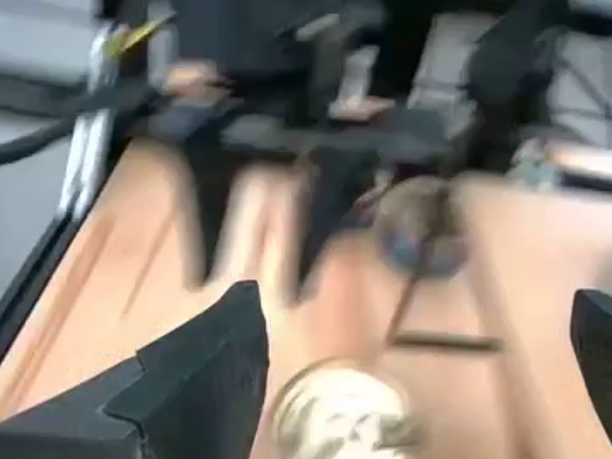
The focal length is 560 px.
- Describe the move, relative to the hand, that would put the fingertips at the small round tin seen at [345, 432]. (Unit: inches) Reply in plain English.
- 1.0 in left, 5.9 in down and 5.3 in forward to reach the small round tin seen at [345, 432].
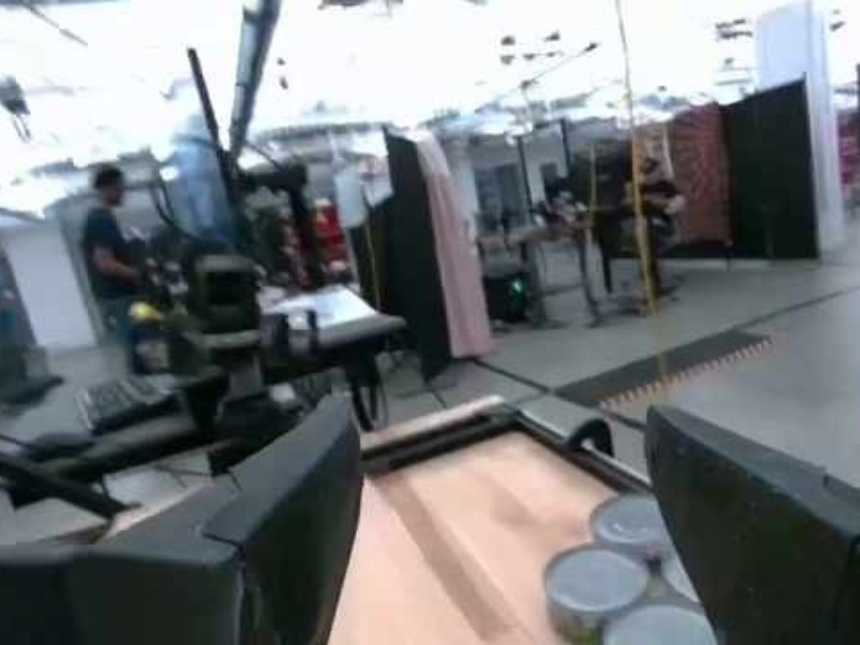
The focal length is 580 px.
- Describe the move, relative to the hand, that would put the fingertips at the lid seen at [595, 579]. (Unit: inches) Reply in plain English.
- 4.1 in right, 11.8 in down and 10.7 in forward to reach the lid seen at [595, 579].
